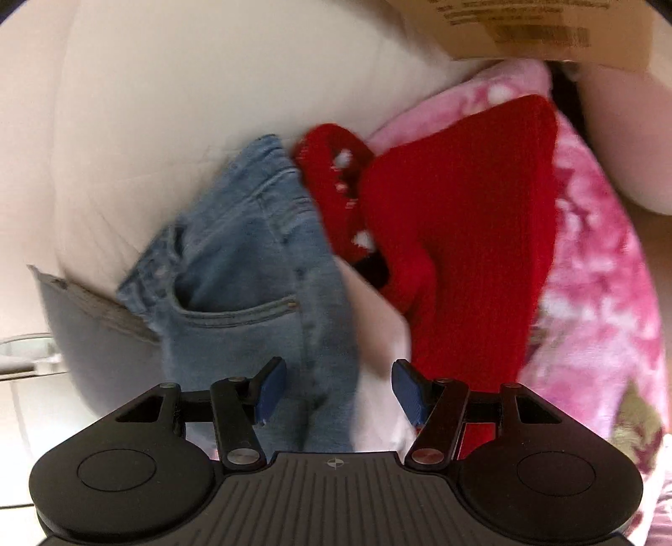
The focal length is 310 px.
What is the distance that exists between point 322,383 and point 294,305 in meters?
0.049

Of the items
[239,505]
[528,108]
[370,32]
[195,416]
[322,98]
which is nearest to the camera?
[239,505]

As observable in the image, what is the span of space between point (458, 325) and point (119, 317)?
1.560 ft

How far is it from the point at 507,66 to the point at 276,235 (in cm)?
21.6

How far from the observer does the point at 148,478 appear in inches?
1.77

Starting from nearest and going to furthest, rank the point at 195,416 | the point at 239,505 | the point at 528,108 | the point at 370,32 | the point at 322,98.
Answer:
1. the point at 239,505
2. the point at 195,416
3. the point at 528,108
4. the point at 370,32
5. the point at 322,98

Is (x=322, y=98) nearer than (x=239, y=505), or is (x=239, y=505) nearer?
(x=239, y=505)

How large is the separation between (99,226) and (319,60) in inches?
12.81

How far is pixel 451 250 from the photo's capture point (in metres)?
0.181

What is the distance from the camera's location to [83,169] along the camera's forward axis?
0.766ft

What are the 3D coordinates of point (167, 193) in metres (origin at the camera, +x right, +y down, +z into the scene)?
(-0.171, -0.102, 0.271)

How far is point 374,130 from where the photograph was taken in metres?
0.234

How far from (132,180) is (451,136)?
29.5 cm

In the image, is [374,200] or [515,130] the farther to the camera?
[374,200]

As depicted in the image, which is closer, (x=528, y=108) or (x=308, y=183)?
(x=528, y=108)

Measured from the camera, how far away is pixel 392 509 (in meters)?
0.044

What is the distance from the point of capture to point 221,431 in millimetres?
66

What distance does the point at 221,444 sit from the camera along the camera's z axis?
6.1cm

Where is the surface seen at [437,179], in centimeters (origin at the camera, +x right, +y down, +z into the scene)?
(6.4, -7.3, 18.3)

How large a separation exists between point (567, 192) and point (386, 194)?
12.6 centimetres

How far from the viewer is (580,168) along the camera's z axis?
15.4cm

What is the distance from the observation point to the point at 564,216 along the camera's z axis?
16.0 cm

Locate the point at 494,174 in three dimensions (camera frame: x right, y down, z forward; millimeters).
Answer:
(94, -71, 159)
